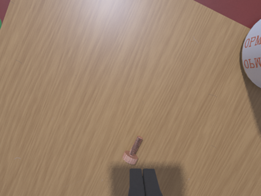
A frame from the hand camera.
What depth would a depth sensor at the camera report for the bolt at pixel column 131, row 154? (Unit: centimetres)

16.2 centimetres

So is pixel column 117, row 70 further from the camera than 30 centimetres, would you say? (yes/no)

no

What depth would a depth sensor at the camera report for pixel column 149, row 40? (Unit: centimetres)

15.9 centimetres

